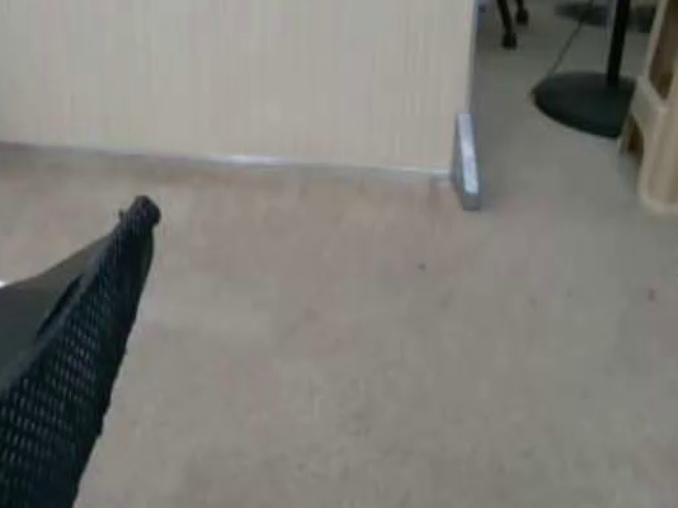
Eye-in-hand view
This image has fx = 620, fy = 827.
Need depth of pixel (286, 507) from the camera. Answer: 63.3 centimetres from the camera.
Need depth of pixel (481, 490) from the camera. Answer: 65.3 centimetres from the camera.
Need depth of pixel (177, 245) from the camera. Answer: 102.1 centimetres from the camera.
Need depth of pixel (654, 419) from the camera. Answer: 74.0 centimetres from the camera.
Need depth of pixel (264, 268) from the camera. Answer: 98.2 centimetres from the camera.
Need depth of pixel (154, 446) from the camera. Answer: 69.5 centimetres from the camera.
